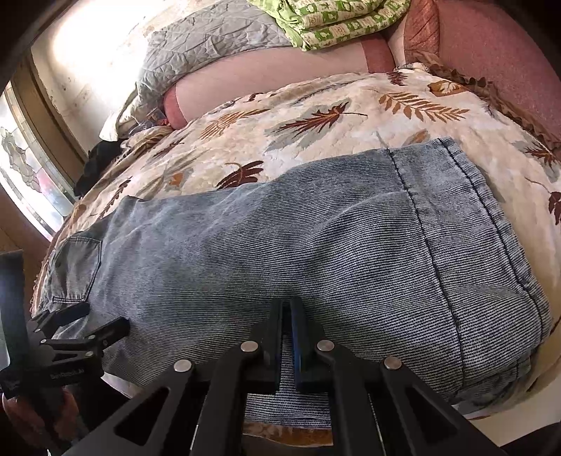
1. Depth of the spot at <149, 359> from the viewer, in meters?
Depth: 0.119 m.
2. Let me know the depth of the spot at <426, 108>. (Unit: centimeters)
22.2 cm from the camera.
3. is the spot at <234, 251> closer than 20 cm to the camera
yep
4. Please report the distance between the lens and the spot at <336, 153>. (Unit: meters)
I'd estimate 0.199 m.
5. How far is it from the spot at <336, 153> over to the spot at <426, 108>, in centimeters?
I get 20.2 cm.
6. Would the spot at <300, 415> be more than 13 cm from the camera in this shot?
nope
